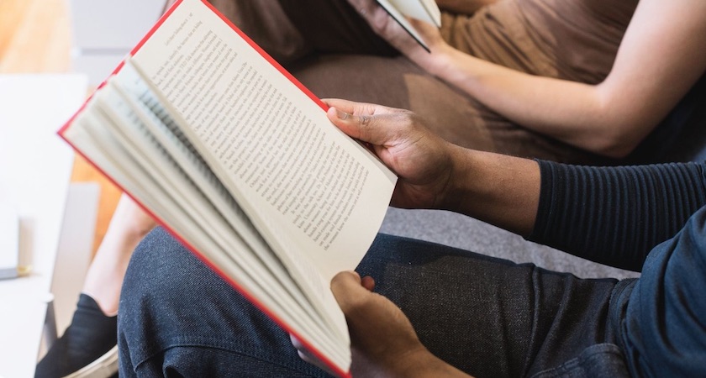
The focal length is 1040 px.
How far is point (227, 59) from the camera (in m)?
0.722
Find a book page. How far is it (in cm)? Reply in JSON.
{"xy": [190, 211], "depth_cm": 60.9}
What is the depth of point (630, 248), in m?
0.795
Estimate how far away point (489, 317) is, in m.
0.753
